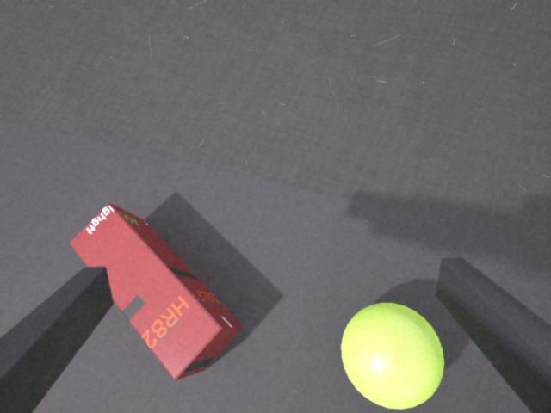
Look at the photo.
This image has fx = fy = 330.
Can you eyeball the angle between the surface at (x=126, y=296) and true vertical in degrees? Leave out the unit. 90
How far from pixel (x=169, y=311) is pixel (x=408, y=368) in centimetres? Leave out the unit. 11
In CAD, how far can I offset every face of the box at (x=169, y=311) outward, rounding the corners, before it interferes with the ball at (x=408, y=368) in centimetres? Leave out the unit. 5
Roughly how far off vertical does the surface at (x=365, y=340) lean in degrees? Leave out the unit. 53
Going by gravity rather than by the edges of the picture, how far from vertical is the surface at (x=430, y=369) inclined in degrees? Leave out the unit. 52
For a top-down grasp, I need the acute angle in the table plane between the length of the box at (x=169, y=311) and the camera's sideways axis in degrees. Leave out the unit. 43
